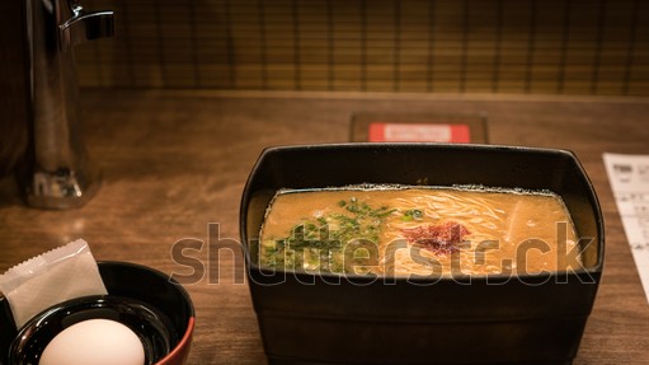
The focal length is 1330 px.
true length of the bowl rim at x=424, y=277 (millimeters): 174
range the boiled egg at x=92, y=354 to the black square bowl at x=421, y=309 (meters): 0.165
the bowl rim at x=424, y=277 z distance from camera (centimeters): 63.0
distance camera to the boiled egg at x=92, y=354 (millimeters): 661
